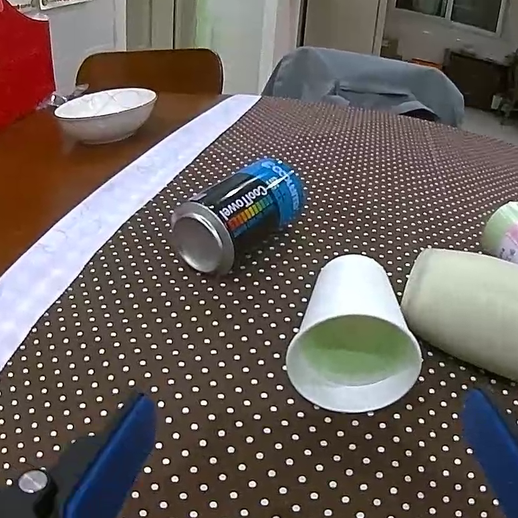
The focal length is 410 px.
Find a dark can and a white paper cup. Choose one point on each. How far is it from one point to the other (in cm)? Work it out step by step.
Dark can: pixel (232, 217), depth ≈ 29.8 cm
White paper cup: pixel (496, 313), depth ≈ 23.8 cm
Difference across the image ≈ 18.7 cm
Depth difference = 29.8 - 23.8 = 6.0 cm
Total distance = √(difference across the image² + depth difference²) = √(18.7² + 6.0²) = 19.6 cm
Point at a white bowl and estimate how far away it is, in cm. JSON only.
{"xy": [102, 117], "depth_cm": 50.1}
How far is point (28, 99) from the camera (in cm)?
68.4
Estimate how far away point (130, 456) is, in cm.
9.2
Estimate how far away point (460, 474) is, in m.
0.210
